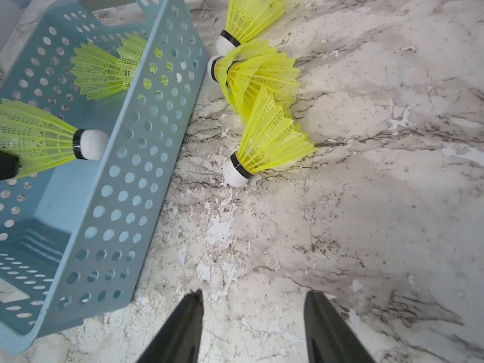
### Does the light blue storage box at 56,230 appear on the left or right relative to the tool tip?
Left

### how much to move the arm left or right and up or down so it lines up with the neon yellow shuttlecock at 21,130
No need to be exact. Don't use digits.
Left: one hundred sixty-five millimetres and up: thirty-eight millimetres

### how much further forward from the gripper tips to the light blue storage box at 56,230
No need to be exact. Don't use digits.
One hundred fifty-six millimetres

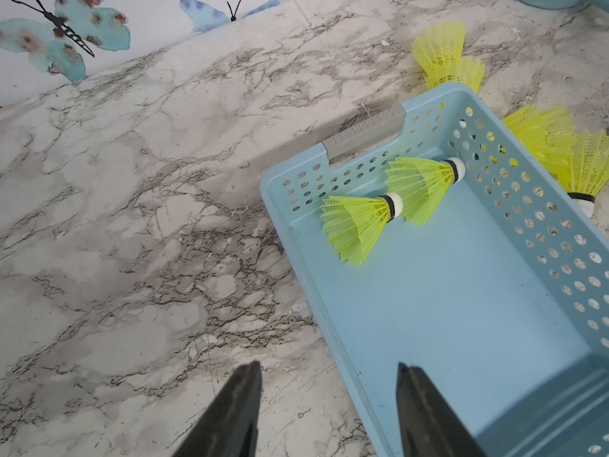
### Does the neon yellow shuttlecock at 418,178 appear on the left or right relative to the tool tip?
Right

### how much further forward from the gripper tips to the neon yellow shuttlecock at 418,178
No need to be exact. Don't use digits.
Two hundred eight millimetres

